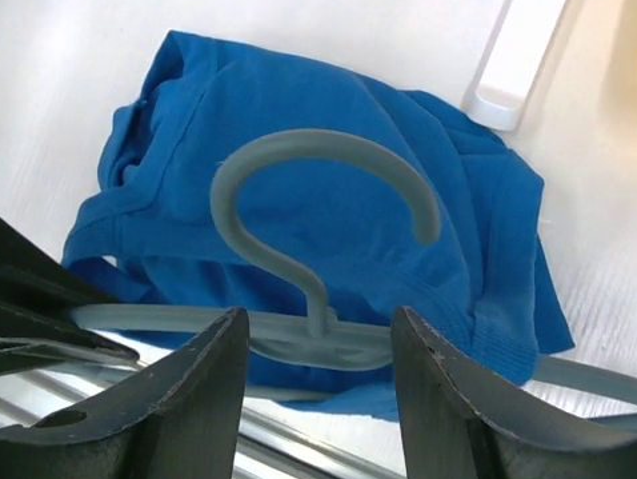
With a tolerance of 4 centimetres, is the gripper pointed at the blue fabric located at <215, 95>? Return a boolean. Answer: false
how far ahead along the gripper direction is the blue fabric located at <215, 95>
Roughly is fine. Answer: approximately 0.19 metres
